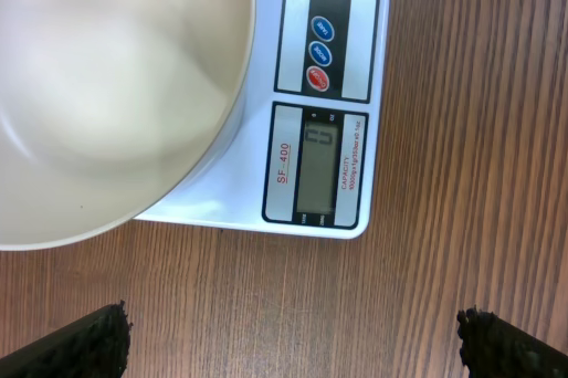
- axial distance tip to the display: 0.12 m
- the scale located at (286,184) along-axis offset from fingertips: 0.12 m
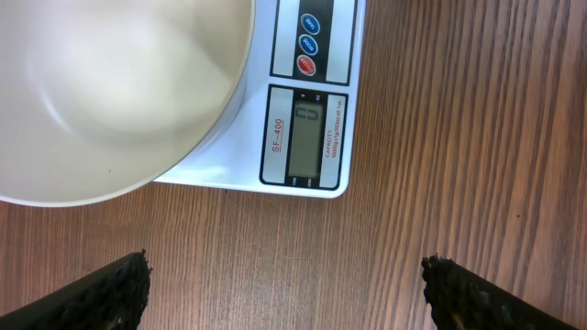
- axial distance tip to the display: 0.12 m
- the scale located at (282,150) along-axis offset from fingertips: 0.12 m
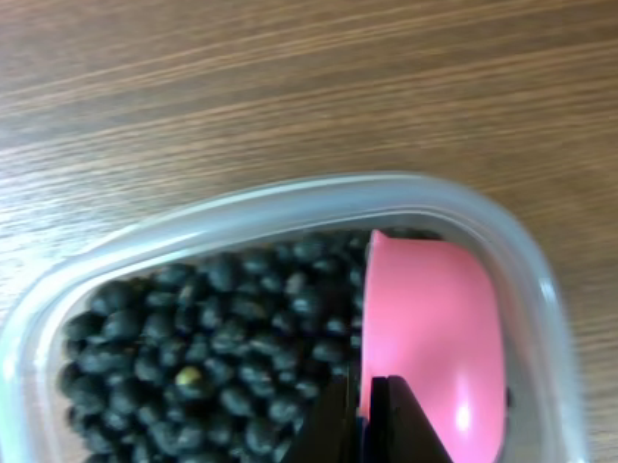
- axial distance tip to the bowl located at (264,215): 0.11 m
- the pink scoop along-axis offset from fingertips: 0.03 m
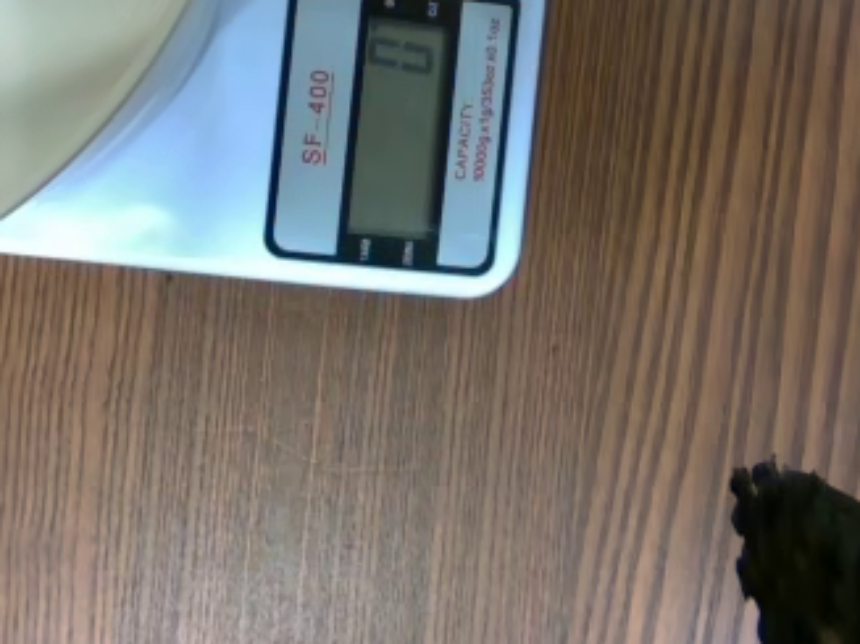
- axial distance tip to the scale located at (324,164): 0.12 m
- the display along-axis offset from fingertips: 0.12 m
